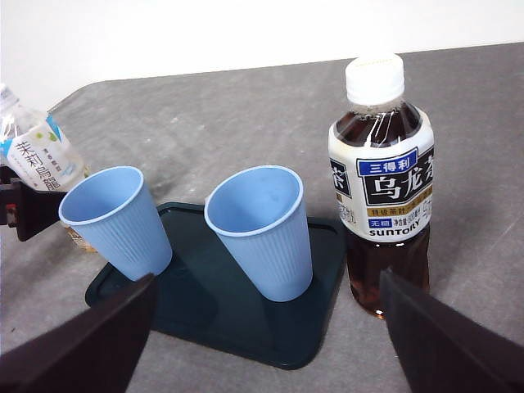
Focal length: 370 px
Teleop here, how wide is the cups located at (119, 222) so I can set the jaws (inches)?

about 2.9 in

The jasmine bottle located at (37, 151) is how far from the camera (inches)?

about 13.9 in

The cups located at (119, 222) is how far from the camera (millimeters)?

about 329 mm

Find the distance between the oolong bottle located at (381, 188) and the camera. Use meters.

about 0.218 m

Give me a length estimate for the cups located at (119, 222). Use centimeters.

about 11.9 cm

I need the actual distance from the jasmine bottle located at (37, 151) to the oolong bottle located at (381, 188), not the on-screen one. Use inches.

about 12.6 in

